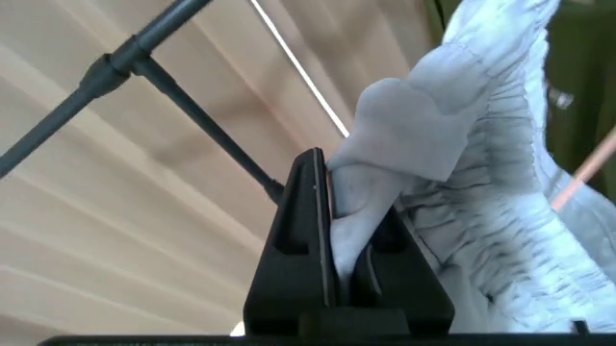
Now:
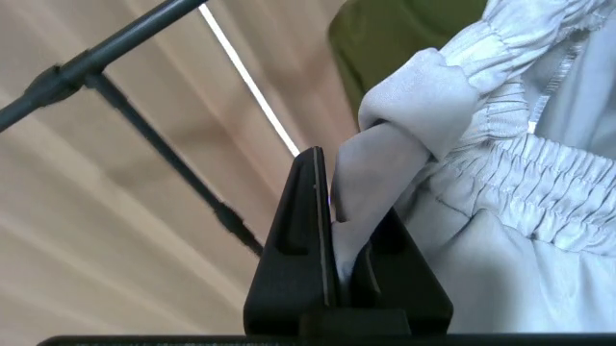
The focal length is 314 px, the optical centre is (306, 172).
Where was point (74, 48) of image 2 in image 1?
[112, 32]
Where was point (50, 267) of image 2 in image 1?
[113, 243]
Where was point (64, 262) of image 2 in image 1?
[125, 238]
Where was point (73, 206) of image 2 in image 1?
[127, 187]
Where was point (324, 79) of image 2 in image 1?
[365, 40]
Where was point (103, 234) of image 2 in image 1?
[156, 211]
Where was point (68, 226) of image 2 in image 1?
[125, 205]
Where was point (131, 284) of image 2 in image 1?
[185, 255]
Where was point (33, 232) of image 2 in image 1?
[95, 212]
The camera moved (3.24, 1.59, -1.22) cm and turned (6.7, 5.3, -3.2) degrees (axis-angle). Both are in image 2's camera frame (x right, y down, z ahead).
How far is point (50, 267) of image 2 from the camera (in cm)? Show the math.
Match in image 1: (113, 243)
Lens distortion: small
With the camera's turn undone = (113, 243) rotated by (-6.7, -5.3, 3.2) degrees = (58, 276)
Parallax in y = 276 - 267 = 9 px, too small to triangulate
Estimated depth ≈ 78.7 cm
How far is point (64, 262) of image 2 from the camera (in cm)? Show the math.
Match in image 1: (125, 238)
Lens distortion: small
With the camera's turn undone = (125, 238) rotated by (-6.7, -5.3, 3.2) degrees = (72, 271)
Parallax in y = 271 - 262 = 9 px, too small to triangulate
Estimated depth ≈ 79.1 cm
